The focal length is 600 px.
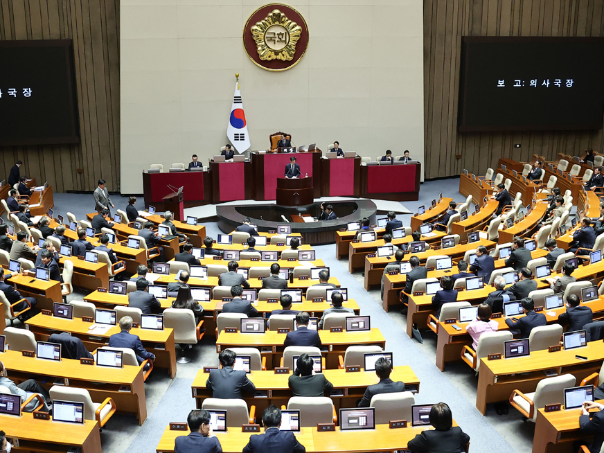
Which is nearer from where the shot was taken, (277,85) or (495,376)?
(495,376)

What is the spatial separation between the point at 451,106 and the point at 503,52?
2404mm

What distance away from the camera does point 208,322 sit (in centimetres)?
881

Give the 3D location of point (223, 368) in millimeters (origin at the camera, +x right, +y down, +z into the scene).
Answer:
(-831, 1493, 6272)

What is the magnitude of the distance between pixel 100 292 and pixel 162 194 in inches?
337

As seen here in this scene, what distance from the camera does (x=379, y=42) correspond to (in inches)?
766

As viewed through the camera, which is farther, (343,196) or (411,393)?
(343,196)

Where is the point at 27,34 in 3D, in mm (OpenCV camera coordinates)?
(-8427, -5900, 17856)

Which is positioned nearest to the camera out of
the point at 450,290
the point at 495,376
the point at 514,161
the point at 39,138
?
the point at 495,376

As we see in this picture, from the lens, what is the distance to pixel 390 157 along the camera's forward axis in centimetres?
1870

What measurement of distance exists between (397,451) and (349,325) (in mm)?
2643

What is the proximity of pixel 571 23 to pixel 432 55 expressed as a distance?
5166 millimetres

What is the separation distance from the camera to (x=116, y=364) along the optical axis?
672 cm

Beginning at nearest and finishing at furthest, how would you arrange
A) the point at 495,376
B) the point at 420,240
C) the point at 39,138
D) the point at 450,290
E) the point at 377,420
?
the point at 377,420 → the point at 495,376 → the point at 450,290 → the point at 420,240 → the point at 39,138

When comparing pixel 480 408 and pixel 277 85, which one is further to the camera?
pixel 277 85

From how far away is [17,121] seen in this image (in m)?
18.0

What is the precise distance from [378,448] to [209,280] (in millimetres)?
5348

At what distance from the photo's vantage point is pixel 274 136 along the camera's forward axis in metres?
19.4

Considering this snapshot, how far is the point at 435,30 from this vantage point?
20.2m

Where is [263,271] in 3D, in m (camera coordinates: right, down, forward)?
(-0.66, 0.77, 10.17)

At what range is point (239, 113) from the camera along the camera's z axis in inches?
753

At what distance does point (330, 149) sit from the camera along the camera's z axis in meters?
20.1

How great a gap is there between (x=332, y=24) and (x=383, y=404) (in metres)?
15.7
